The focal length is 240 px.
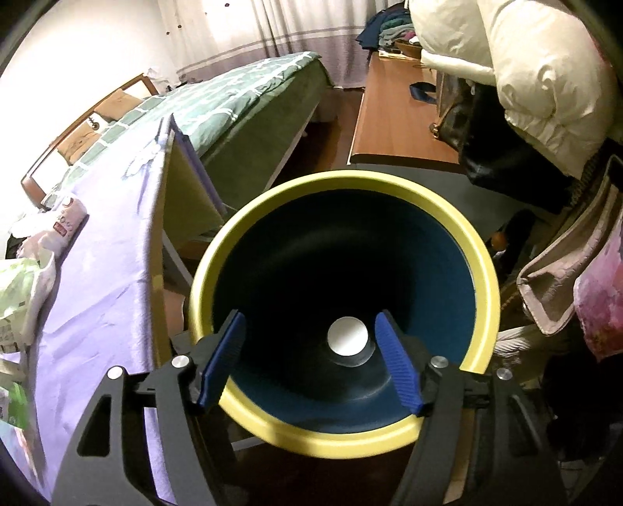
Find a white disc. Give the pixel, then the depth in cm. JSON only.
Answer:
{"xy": [348, 335], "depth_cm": 29.5}

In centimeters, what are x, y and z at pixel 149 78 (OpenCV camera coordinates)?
(-197.4, -217.2, 184.0)

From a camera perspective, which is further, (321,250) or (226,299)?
(321,250)

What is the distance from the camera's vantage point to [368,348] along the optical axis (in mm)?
283

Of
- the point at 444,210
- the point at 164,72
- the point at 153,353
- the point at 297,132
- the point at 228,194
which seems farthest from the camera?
the point at 164,72

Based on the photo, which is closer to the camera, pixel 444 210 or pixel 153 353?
pixel 153 353

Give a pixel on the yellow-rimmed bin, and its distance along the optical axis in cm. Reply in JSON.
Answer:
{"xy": [343, 187], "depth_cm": 22.7}

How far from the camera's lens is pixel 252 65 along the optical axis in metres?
1.539

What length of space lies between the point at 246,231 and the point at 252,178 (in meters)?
0.759

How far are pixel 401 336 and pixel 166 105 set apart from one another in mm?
2264

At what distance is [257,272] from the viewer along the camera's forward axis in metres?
0.237

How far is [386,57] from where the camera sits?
1.092 meters

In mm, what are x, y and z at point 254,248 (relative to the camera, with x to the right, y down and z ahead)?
(-53, -5, 229)

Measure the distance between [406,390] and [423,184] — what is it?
1.564 ft

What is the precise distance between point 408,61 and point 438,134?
1094 mm

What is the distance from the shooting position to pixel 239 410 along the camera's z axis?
11.7 centimetres

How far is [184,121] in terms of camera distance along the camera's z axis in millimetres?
868

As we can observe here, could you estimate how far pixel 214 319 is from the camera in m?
0.176

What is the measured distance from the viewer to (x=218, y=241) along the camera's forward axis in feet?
0.660
